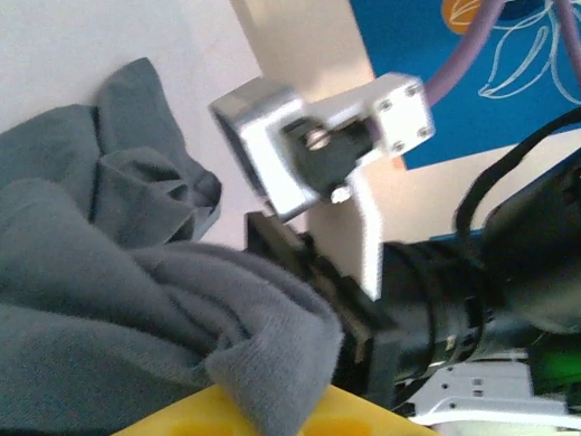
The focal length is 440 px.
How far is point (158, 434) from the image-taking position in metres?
0.064

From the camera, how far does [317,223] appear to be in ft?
0.572

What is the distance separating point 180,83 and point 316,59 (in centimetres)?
25.3

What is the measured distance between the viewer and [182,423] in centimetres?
6.9

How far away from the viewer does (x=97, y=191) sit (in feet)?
0.991

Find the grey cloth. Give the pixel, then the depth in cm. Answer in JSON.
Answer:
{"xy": [276, 354], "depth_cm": 7.5}

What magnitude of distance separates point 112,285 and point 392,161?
2.007ft

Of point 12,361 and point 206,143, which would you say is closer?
point 12,361

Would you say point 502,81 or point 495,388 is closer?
point 495,388

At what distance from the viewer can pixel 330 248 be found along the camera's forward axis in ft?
0.561

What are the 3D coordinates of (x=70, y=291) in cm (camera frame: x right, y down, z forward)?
(-6.3, 2.1, 12.1)

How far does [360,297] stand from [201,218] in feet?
0.946

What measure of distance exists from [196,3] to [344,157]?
45.1 centimetres

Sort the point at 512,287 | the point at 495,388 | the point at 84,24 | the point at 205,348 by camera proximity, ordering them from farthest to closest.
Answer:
the point at 495,388 > the point at 84,24 > the point at 512,287 > the point at 205,348

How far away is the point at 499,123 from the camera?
1.975 ft

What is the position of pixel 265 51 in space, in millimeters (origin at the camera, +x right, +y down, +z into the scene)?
(-38, -248, 661)

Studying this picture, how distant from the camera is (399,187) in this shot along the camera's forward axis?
2.300 ft

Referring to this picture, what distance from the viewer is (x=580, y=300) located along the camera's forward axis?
0.471 feet
